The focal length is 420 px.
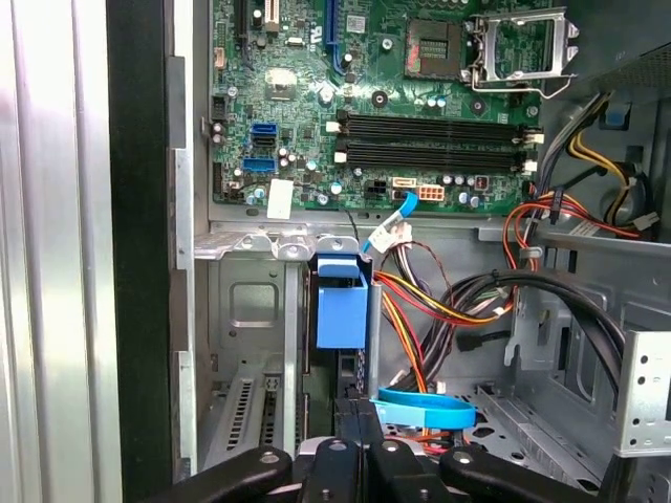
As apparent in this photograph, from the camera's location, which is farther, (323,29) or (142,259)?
(323,29)

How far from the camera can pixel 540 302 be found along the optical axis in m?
0.29

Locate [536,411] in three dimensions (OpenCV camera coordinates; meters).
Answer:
(0.154, 0.119, 0.316)

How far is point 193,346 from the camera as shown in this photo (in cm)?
16.2

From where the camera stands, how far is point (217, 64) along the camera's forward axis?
11.19 inches

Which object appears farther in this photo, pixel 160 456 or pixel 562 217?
pixel 562 217

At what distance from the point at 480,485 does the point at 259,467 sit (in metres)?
0.05

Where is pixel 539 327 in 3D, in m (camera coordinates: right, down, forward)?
(0.145, 0.050, 0.293)

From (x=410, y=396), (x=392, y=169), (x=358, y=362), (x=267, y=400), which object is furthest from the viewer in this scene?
(x=392, y=169)

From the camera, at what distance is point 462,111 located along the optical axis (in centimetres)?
31.0

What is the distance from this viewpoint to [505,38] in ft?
1.00

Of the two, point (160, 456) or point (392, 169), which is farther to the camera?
point (392, 169)

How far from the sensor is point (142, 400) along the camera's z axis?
154 millimetres

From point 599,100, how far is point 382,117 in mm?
163

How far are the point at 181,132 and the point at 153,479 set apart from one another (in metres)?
0.13

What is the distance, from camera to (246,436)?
0.782ft

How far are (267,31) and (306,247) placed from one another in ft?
0.65

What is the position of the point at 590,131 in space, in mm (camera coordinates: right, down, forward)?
(206, -101, 331)

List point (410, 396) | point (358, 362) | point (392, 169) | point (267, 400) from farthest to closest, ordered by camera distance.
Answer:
point (392, 169), point (267, 400), point (410, 396), point (358, 362)

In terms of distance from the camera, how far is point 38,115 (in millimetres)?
139

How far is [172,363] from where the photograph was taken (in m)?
0.16

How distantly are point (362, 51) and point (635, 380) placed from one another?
261 mm

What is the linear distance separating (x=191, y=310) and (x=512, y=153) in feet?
0.86
